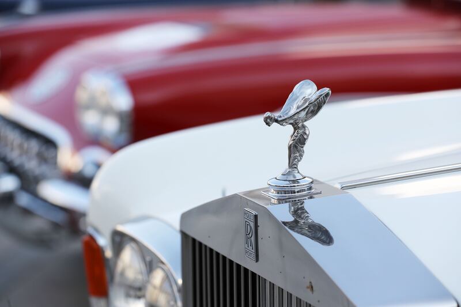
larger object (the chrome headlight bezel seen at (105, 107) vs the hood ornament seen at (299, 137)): chrome headlight bezel
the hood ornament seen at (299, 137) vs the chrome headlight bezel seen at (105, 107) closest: hood ornament
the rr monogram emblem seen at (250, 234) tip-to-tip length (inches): 2.0
